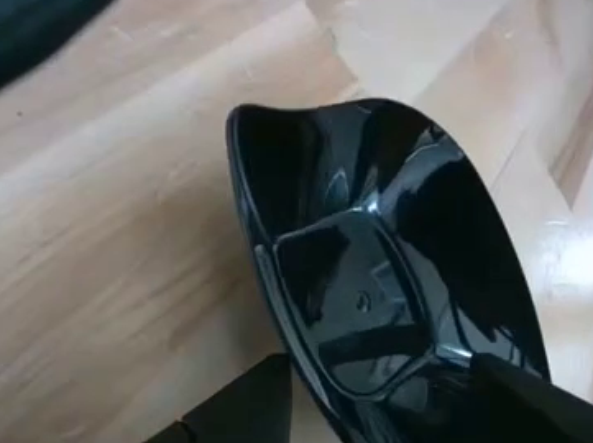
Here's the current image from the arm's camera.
Q1. Depth of the glossy black leaf-shaped dish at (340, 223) from the viewer, in centimetres? Leave out the unit.
A1. 12.3

Q2. How much should the claw move across and up or down to aim at the glossy black leaf-shaped dish, in centimetres? Leave out the unit. Count right and up as positive.
A2. (-0.9, +2.8)

